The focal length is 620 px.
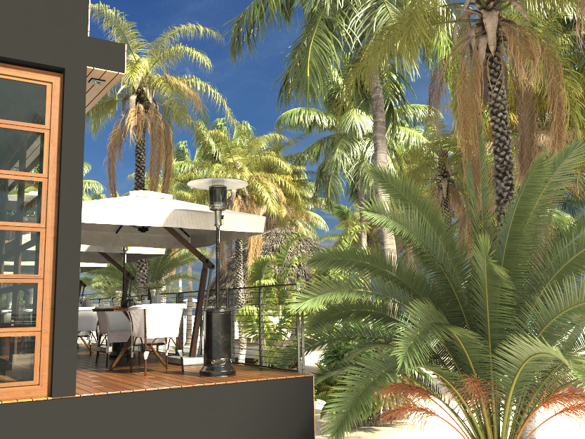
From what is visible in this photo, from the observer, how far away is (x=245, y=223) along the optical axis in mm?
7779

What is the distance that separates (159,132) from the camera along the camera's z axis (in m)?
21.3

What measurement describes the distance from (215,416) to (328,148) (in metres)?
29.7

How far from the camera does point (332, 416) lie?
6090mm

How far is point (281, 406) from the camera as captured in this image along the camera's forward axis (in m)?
6.50

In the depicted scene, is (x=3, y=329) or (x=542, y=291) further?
(x=542, y=291)

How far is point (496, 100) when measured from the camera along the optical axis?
10.2 metres

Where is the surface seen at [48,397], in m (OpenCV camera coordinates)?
(-2.08, 1.51, 5.32)

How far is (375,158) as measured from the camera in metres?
15.5

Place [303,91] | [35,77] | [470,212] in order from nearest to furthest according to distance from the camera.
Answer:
1. [35,77]
2. [470,212]
3. [303,91]

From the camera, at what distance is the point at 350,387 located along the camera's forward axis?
633 cm

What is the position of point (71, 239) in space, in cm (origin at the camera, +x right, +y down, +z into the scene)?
(-197, 17, 554)

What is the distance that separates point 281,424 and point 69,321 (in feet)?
8.01

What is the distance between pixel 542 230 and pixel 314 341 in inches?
123

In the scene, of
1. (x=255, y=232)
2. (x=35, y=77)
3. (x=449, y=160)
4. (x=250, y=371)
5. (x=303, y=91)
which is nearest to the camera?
(x=35, y=77)

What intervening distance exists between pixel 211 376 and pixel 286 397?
32.7 inches

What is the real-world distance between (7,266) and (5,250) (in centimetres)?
14

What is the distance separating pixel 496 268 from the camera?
18.7ft

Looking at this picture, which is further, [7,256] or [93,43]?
[93,43]

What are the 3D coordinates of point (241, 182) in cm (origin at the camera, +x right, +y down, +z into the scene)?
(-58, -43, 712)

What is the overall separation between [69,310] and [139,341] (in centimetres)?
213

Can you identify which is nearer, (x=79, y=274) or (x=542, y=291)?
(x=79, y=274)

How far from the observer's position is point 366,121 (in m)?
30.1
